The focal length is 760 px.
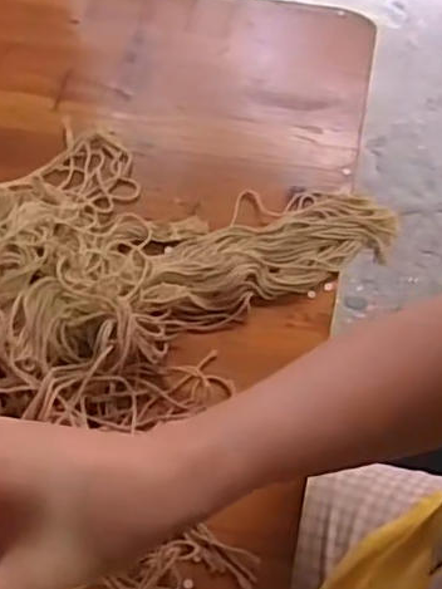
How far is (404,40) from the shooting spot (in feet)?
5.048

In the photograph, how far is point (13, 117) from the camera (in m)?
0.555

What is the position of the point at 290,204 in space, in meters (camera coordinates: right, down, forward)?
(0.047, -0.060, 0.513)

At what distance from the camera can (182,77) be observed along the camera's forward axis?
1.882 ft

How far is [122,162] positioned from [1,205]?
0.088 metres

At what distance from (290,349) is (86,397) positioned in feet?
0.417

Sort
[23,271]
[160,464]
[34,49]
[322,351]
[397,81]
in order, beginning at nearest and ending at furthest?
[160,464], [322,351], [23,271], [34,49], [397,81]

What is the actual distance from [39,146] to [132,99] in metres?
0.081

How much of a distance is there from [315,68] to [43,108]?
8.00 inches

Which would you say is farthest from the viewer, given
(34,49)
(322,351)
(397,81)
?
(397,81)

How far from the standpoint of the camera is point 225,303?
1.536 feet

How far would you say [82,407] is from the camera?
42.4cm

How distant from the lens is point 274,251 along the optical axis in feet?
1.582

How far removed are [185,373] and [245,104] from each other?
217 mm

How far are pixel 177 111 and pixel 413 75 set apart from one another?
3.505 ft

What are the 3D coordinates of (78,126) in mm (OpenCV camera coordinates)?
(-100, -118, 541)

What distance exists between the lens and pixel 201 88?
0.569m

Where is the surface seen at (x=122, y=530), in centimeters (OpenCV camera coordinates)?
(-3.6, 8.6, 27.0)

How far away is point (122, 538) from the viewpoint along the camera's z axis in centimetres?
27.0

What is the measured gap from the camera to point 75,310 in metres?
0.431

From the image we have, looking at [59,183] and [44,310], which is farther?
[59,183]

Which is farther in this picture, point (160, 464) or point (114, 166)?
point (114, 166)

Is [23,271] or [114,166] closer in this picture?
[23,271]
